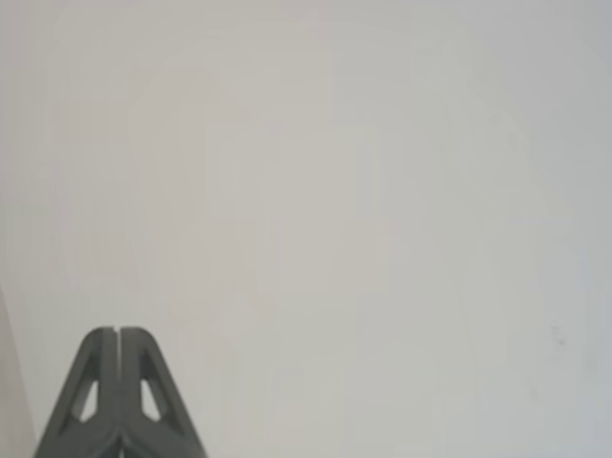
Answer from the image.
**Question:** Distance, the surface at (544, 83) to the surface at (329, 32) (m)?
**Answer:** Approximately 0.181 meters.

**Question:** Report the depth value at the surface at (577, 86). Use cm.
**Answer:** About 56.1 centimeters.

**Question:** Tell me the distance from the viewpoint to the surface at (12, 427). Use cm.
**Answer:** Its depth is about 38.7 centimeters.

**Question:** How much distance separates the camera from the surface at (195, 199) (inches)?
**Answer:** Close to 22.0 inches.

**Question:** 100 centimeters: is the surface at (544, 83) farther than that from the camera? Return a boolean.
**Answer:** false

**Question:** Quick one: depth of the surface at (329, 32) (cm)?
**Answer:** Estimated at 52.8 centimeters.

